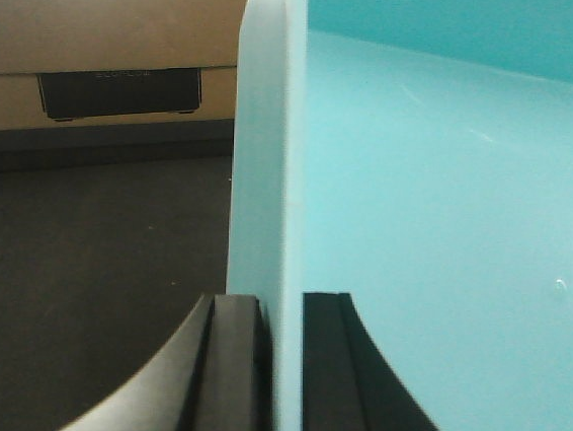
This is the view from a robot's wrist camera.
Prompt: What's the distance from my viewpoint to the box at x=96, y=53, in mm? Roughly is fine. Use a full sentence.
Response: From where the picture was taken, the box at x=96, y=53 is about 750 mm away.

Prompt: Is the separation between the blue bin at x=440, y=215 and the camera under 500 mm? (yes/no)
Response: Yes

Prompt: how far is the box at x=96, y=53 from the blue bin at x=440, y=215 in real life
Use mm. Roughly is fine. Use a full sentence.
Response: The Euclidean distance from the blue bin at x=440, y=215 to the box at x=96, y=53 measures 685 mm.

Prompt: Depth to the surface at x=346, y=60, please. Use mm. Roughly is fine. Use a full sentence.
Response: Seen from the camera, the surface at x=346, y=60 lies at a depth of 237 mm.

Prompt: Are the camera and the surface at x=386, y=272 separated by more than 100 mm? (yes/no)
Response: Yes

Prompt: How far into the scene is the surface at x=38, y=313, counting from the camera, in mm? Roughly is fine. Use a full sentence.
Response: The surface at x=38, y=313 is at a depth of 566 mm.

